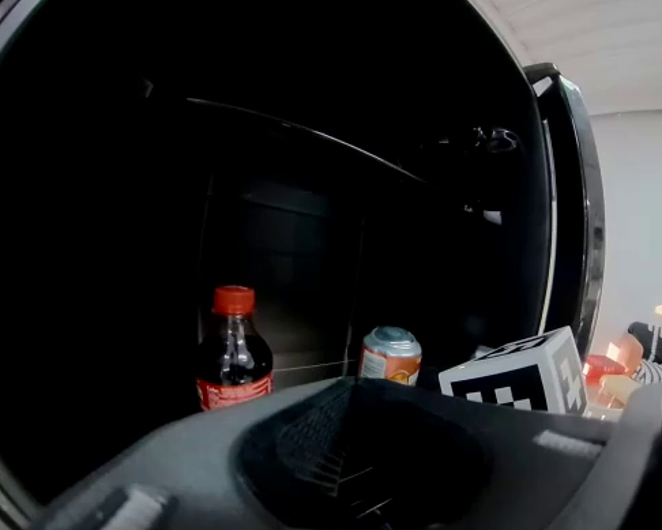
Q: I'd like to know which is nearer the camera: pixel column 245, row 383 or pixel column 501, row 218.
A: Pixel column 245, row 383
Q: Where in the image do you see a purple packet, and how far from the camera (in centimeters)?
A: Can't see any purple packet
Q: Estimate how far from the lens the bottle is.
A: 13.2 centimeters
